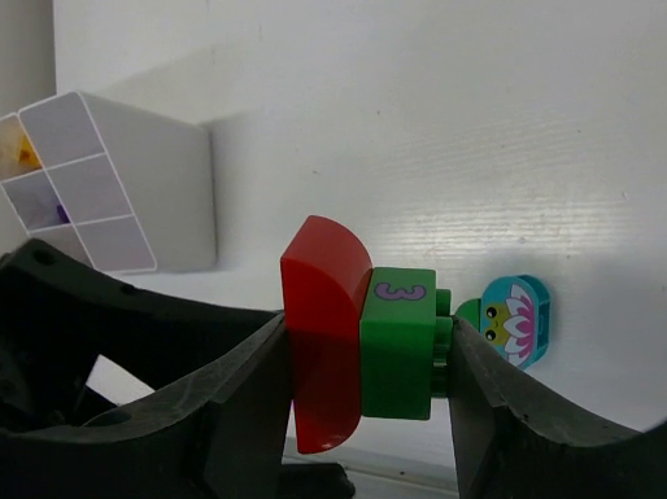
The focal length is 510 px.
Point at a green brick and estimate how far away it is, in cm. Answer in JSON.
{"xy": [399, 338], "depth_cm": 12.8}
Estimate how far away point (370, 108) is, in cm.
41.4
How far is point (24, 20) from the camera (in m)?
0.69
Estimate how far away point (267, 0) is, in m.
0.47
